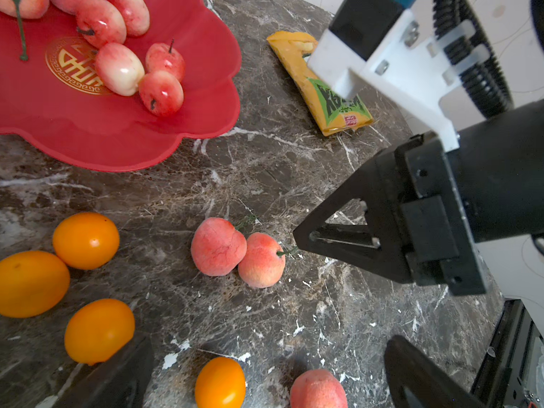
Input: How far is it from the fingertips to the red fruit bowl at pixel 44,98 (centimetres)? Roughly is fine.
Output: 23
Input: How far is it from the fingertips to the pink fruit at pixel 317,392 (centimetres)? Roughly is fine.
Output: 11
